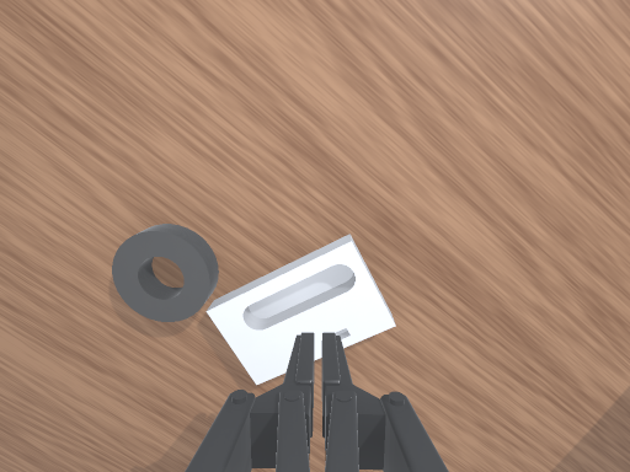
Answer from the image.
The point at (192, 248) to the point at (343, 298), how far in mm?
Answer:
106 millimetres.
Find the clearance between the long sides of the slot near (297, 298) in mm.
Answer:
21 millimetres.
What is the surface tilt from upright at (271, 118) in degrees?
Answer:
90 deg.
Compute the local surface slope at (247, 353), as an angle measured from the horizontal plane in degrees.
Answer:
0 deg.
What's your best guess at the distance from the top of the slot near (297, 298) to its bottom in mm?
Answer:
16 millimetres.
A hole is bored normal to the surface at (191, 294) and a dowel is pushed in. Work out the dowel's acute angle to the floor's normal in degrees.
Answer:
0 deg.
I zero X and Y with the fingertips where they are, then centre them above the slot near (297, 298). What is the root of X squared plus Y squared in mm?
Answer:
25 millimetres.
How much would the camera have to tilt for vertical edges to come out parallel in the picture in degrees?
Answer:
73 deg.
